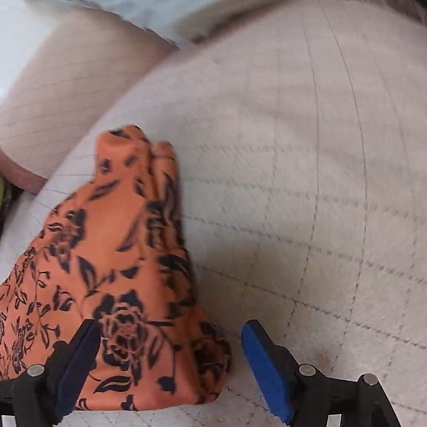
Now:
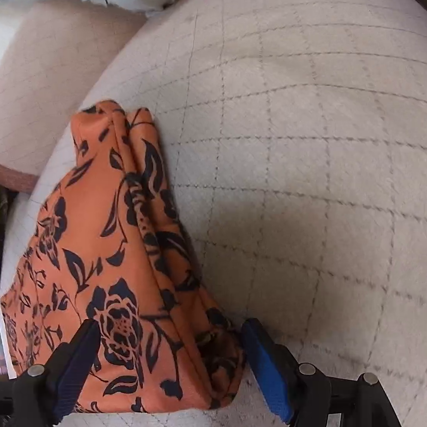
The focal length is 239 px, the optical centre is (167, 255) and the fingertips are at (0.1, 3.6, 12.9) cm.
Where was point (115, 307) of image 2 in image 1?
[122, 313]
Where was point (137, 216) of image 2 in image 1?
[154, 239]
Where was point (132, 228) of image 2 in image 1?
[149, 249]
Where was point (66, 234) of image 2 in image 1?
[83, 243]
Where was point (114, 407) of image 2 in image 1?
[103, 405]
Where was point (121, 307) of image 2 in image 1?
[128, 313]
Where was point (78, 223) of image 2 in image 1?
[96, 236]
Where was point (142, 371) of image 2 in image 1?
[141, 369]
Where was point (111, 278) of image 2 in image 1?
[122, 288]
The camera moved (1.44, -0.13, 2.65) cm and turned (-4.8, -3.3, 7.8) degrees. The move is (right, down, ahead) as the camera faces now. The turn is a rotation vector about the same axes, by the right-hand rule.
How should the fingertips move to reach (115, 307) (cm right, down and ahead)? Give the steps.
In image 1: (122, 313)
Lens distortion: small
With the camera's turn undone = (122, 313) rotated by (4.8, 3.3, -7.8) degrees = (143, 296)
Shift in x = 143 - 115 = 28 px
Pixels from centre = 143 - 167 = -24 px
Depth = (focal length · move right - pixels from centre · move ahead) / shift = (239 · 1.44 - (-24) · 2.65) / 28 = (344.16 - (-63.6)) / 28 = 407.76 / 28 = 14.6 cm
Right of the camera = (x - centre x) · depth / focal length = (115 - 167) · 14.6 / 239 = -3.2 cm
Down from the camera = (y - centre y) · depth / focal length = (307 - 255) · 14.6 / 239 = 3.2 cm
Offset = (right, down, depth) - fingertips = (-3.2, 3.2, 14.6) - (0.1, 3.6, 12.9) = (-3.3, -0.4, 1.7) cm
Would closing now pinch that exact spot? no
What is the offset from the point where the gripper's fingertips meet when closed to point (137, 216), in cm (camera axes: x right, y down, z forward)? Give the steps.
In image 1: (154, 239)
Lens distortion: small
With the camera's turn undone = (154, 239) rotated by (4.8, 3.3, -7.8) degrees = (164, 220)
Shift in x = 164 - 137 = 27 px
Pixels from centre = 164 - 167 = -3 px
Depth = (focal length · move right - pixels from centre · move ahead) / shift = (239 · 1.44 - (-3) · 2.65) / 27 = (344.16 - (-7.95)) / 27 = 352.11 / 27 = 13.0 cm
Right of the camera = (x - centre x) · depth / focal length = (137 - 167) · 13.0 / 239 = -1.6 cm
Down from the camera = (y - centre y) · depth / focal length = (216 - 255) · 13.0 / 239 = -2.1 cm
Offset = (right, down, depth) - fingertips = (-1.6, -2.1, 13.0) - (0.1, 3.6, 12.9) = (-1.7, -5.7, 0.1) cm
Would closing now pinch that exact spot? no
